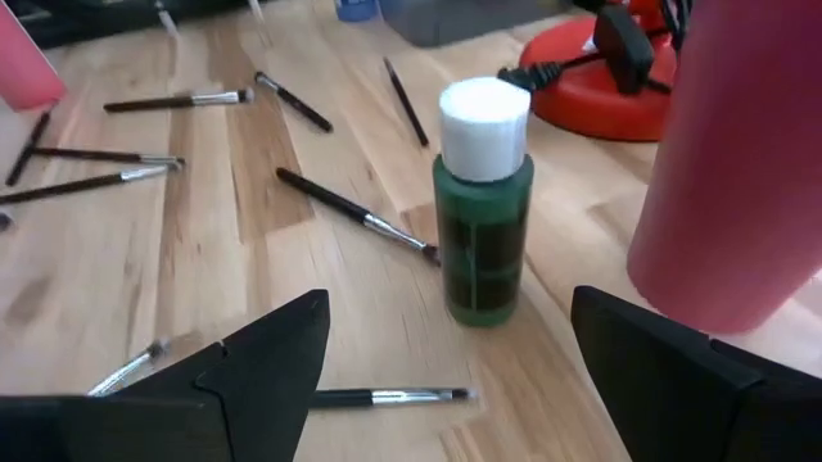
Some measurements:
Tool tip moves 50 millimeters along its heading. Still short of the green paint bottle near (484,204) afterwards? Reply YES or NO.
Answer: NO
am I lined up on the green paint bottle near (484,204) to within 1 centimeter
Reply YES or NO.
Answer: NO
